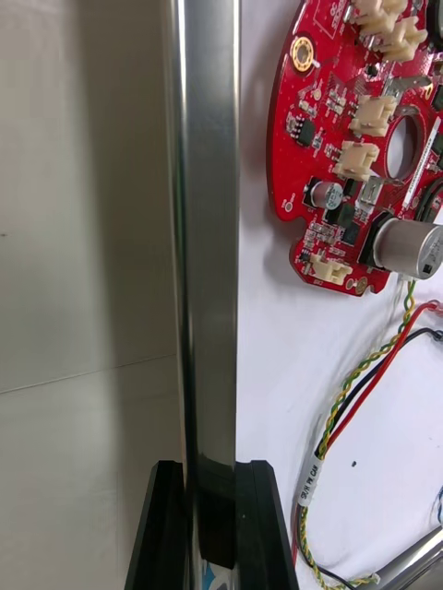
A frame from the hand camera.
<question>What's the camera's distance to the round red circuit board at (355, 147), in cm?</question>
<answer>The z-distance from the camera to the round red circuit board at (355, 147) is 10.9 cm.</answer>
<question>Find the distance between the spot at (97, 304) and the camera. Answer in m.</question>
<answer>From the lens, the spot at (97, 304) is about 0.105 m away.</answer>
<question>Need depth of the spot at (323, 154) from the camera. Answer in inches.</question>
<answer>The camera sees the spot at (323, 154) at a depth of 4.3 in.</answer>
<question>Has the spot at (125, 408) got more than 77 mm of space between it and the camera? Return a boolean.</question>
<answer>True</answer>
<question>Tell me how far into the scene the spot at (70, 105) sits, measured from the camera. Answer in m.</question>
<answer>The spot at (70, 105) lies at roughly 0.086 m from the camera.</answer>
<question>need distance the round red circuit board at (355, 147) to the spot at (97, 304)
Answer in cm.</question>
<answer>From the round red circuit board at (355, 147) to the spot at (97, 304) it is 9.0 cm.</answer>
